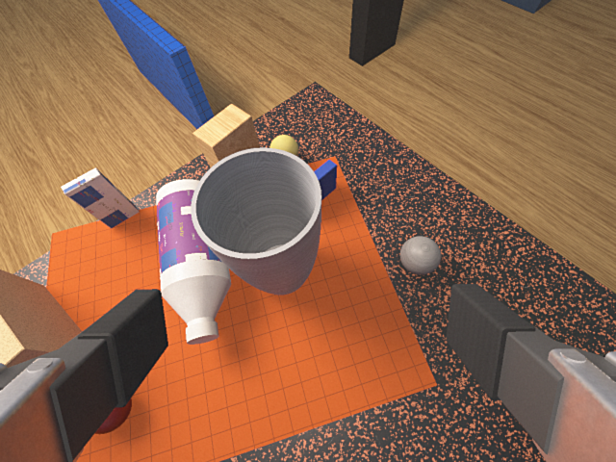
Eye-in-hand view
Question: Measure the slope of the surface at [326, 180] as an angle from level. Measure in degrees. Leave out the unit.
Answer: 89

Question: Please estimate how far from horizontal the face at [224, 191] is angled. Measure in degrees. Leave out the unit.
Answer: 88

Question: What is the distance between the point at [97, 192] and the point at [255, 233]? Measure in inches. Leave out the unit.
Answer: 7

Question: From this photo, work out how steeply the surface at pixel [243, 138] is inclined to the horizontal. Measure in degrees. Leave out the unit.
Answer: 90

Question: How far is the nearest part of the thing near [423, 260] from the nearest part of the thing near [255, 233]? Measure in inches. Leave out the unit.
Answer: 4

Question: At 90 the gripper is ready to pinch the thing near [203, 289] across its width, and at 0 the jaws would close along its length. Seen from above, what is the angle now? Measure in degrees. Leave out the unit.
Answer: 76

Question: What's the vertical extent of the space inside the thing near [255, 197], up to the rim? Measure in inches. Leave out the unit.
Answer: 6

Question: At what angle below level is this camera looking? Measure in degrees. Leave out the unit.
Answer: 63

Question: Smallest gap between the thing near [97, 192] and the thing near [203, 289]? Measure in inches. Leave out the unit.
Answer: 2

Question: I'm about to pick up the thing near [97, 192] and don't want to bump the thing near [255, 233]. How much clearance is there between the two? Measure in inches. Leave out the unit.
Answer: 7

